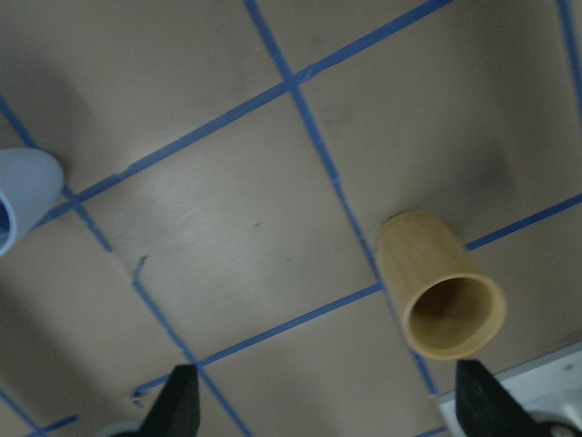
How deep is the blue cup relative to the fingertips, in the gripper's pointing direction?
8.2 inches
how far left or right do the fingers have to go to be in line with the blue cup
left by 9.3 inches
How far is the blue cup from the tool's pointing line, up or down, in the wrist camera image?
up by 2.8 inches
